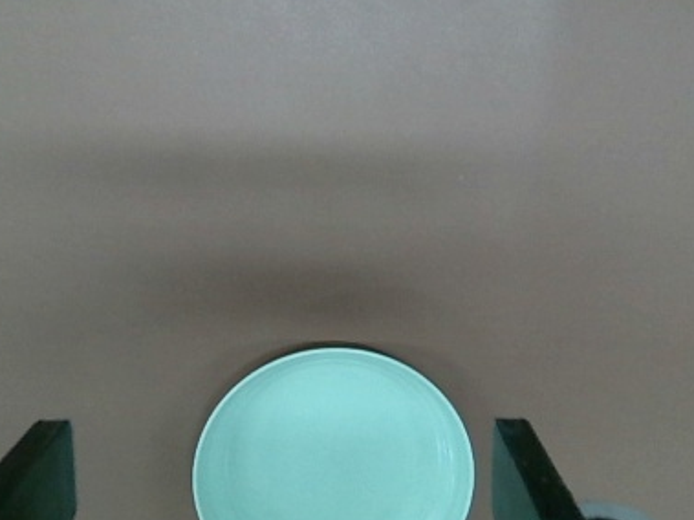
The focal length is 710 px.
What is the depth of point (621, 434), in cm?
52.7
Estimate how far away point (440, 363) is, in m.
0.51
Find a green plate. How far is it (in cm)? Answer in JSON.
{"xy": [334, 462], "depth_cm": 51.7}
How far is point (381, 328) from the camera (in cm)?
50.9
